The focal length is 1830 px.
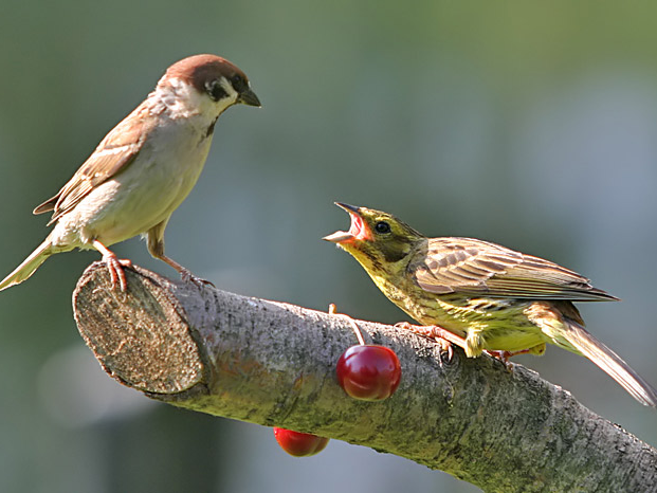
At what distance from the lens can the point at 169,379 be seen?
4926 mm

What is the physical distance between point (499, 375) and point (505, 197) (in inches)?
571

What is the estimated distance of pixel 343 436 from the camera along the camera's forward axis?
18.7 feet

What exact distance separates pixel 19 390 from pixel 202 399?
13897 mm

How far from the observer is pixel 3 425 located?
18909mm

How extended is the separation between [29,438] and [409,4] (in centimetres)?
878

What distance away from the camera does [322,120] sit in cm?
2044

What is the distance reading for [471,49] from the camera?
77.3 feet

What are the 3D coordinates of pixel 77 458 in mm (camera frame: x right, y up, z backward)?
(-1899, -1606, -13861)

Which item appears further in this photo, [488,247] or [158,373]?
[488,247]

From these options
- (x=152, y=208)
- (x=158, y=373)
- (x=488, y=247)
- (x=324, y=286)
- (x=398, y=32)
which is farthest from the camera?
(x=398, y=32)

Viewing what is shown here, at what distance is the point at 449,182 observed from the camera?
1976 cm

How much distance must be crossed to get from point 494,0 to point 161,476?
1329cm

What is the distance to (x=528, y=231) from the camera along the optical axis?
63.1ft

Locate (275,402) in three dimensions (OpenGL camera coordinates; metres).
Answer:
(-0.15, -0.45, -5.27)

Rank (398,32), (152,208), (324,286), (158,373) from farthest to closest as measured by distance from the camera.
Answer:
(398,32), (324,286), (152,208), (158,373)

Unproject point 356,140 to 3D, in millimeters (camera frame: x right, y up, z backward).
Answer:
(299, 1156, -19906)

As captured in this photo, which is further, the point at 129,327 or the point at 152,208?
the point at 152,208

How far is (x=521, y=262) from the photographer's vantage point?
7.10 m

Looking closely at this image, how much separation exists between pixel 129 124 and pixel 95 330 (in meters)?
1.29

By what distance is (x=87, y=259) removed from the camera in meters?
17.2

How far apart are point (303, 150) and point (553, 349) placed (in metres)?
4.25

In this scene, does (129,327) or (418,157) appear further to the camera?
(418,157)
